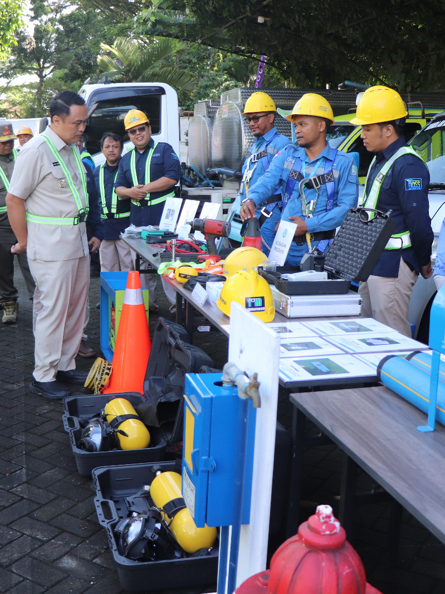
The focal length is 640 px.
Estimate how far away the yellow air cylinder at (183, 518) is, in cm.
268.6
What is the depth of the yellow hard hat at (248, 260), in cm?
369.3
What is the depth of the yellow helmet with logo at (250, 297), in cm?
315.4
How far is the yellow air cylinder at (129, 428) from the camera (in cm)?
353.1
